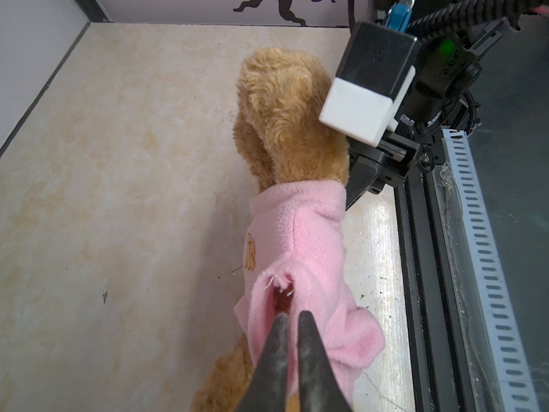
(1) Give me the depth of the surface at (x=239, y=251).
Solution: 34.6 cm
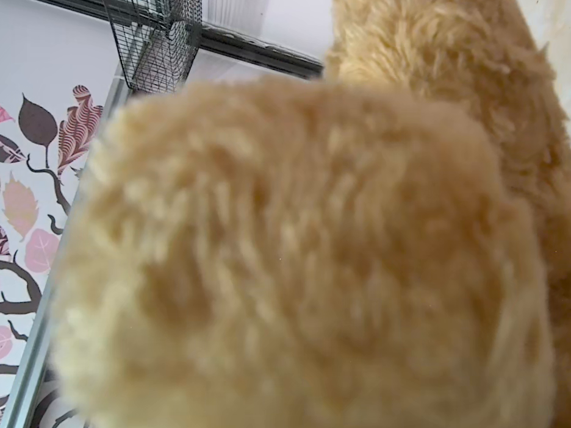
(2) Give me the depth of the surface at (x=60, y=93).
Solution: 85.1 cm
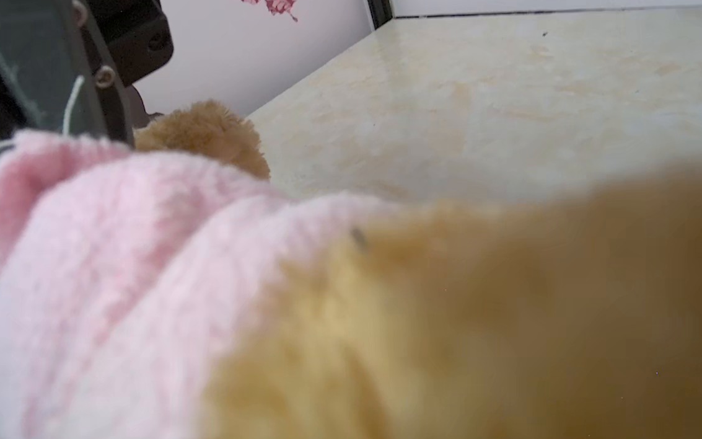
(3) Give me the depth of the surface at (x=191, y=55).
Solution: 65.7 cm
